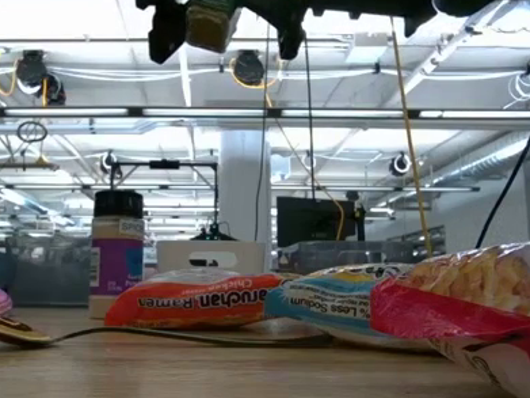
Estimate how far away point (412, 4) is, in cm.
47.0
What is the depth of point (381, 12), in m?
0.485
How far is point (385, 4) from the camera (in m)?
0.470
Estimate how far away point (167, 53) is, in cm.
52.9
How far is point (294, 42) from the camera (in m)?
0.512
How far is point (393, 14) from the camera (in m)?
0.486
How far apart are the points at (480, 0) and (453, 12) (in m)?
0.026
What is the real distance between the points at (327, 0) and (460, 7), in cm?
14.1
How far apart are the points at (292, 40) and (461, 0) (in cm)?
17.4
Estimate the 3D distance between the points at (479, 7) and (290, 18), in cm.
19.9
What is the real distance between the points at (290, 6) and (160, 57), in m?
0.156
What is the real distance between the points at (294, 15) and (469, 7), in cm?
18.1
